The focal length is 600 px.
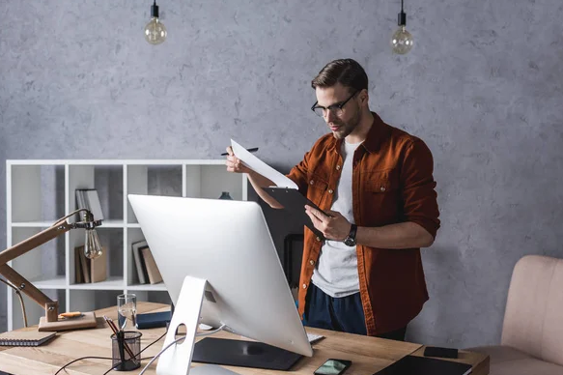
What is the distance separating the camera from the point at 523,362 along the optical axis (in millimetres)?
2694

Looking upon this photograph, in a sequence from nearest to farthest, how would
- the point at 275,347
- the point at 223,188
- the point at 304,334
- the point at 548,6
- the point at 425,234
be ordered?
the point at 304,334, the point at 275,347, the point at 425,234, the point at 548,6, the point at 223,188

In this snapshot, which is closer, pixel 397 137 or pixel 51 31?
pixel 397 137

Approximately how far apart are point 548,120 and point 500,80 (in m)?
0.32

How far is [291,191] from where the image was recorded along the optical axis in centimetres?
179

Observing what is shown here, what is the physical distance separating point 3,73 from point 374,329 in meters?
3.17

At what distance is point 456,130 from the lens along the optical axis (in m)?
3.30

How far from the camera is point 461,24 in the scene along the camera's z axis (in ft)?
10.8

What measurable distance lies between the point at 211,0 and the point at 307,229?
6.66ft

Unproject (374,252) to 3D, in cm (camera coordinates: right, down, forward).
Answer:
(32, 23, 210)

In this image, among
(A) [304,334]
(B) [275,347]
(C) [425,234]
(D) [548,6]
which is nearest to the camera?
(A) [304,334]

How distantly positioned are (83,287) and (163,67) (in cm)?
143

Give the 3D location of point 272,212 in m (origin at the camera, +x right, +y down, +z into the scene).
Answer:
(-0.05, 0.15, 3.62)

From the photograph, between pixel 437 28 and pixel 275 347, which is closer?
pixel 275 347

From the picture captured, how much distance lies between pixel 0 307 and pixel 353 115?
9.95 feet

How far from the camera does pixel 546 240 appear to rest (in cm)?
316

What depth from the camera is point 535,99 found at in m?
3.16

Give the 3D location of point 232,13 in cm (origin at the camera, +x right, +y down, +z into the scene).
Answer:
(-30, -107, 370)

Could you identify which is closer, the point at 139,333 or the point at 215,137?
the point at 139,333

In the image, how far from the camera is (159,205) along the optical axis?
4.94 ft

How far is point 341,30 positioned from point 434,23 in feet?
1.72

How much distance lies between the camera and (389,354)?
5.47 feet

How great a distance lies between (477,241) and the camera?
330 cm
